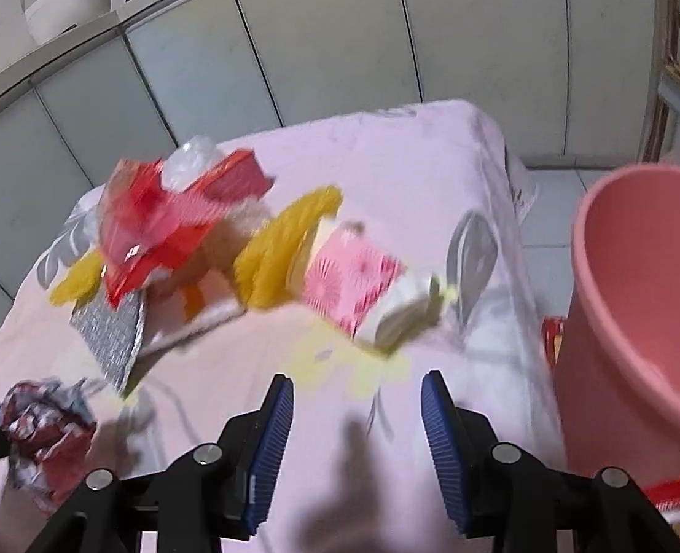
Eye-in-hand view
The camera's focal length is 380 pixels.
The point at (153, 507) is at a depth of 6.4 cm.
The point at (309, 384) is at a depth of 19.0 cm.
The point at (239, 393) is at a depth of 19.7 cm.
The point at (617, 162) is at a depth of 87.2 cm.
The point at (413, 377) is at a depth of 17.6 cm.
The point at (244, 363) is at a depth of 21.0 cm.
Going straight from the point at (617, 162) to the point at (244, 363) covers 117.3 cm.
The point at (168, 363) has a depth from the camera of 22.4 cm.
